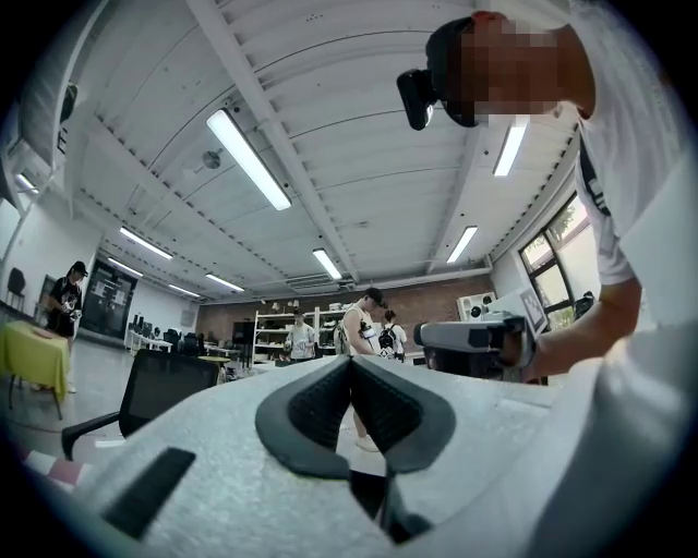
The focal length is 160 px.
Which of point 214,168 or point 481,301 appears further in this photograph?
point 481,301

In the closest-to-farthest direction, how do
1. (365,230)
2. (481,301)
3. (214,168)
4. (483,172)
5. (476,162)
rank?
(214,168), (476,162), (483,172), (365,230), (481,301)

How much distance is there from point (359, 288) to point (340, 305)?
0.808 metres

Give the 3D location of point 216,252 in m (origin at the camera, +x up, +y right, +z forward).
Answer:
(0.526, -3.011, 3.121)

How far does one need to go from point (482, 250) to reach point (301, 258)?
458.9 centimetres

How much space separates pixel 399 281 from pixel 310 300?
2.703 metres

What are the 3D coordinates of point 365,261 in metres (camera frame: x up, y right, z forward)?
(0.353, 0.394, 3.972)

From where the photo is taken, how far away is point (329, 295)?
4901 mm

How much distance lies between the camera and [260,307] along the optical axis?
4.851m

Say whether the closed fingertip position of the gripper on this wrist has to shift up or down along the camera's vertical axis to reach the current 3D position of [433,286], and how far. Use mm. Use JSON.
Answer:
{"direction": "down", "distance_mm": 250}

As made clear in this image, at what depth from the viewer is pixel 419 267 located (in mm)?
4342

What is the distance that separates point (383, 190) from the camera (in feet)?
6.830

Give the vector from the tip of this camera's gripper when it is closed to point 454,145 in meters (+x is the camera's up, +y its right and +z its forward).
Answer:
(1.547, 1.189, 1.295)

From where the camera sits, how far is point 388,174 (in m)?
1.851

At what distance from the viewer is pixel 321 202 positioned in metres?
2.161

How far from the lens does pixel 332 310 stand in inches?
165.54

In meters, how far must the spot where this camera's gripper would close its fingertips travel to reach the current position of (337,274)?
3.497

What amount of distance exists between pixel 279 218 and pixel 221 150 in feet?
4.447

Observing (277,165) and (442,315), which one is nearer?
(277,165)

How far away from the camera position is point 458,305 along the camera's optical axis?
4023mm

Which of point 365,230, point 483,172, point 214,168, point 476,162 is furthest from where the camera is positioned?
point 365,230

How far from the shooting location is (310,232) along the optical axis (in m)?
2.839

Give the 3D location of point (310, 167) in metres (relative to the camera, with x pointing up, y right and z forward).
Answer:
(1.272, -0.462, 1.704)

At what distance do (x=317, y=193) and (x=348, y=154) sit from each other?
686mm

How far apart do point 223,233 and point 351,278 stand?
3.169 meters

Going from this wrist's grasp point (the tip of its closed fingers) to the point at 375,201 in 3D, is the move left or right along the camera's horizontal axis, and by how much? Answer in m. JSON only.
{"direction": "right", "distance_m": 0.370}

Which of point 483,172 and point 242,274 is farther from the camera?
point 242,274
